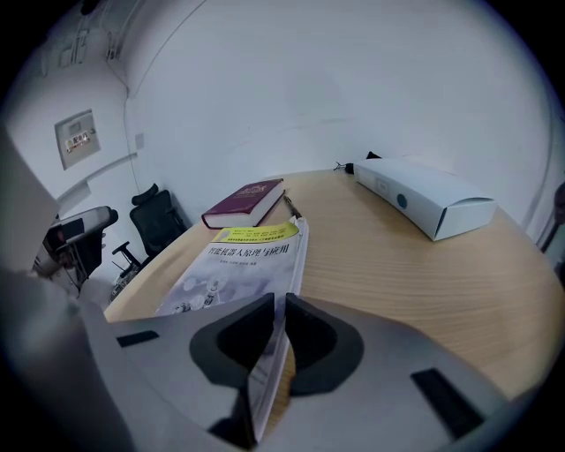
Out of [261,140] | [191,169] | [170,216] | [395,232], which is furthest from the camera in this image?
[170,216]

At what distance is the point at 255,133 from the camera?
23.95 inches

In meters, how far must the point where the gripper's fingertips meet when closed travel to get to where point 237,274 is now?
0.079

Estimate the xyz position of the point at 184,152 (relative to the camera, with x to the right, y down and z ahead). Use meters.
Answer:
(-0.756, -0.595, 0.832)

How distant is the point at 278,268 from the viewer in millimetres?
160

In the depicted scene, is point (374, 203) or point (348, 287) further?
point (374, 203)

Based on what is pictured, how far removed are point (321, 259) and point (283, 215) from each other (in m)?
0.155

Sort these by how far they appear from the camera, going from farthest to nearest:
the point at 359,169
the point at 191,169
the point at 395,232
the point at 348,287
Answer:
the point at 191,169 > the point at 359,169 > the point at 395,232 > the point at 348,287

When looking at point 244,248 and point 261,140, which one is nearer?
point 244,248

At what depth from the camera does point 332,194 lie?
0.339 m

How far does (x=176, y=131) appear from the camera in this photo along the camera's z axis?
28.96 inches

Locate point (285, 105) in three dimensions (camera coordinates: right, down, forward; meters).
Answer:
(0.021, -0.556, 0.480)

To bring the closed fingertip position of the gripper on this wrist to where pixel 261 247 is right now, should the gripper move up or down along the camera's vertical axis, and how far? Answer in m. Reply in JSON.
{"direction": "up", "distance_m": 0.023}

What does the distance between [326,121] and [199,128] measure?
780 mm

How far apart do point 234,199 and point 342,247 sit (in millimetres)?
286

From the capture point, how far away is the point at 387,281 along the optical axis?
0.121 metres

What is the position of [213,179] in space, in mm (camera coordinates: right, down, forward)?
(-506, -360, 901)

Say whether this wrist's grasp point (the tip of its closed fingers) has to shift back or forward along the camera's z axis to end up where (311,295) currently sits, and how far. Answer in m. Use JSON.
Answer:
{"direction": "forward", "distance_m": 0.028}

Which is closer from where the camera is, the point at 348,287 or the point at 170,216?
the point at 348,287

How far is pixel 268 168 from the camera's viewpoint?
2.312 ft

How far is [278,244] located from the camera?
19.6cm

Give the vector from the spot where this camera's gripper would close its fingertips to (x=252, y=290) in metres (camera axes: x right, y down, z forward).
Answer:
(-0.025, 0.019, 0.036)

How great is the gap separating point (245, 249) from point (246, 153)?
686 mm

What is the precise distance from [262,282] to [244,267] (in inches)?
1.55

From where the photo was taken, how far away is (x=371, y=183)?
0.955 feet

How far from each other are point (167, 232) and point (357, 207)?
1567 millimetres

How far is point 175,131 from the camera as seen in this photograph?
742 millimetres
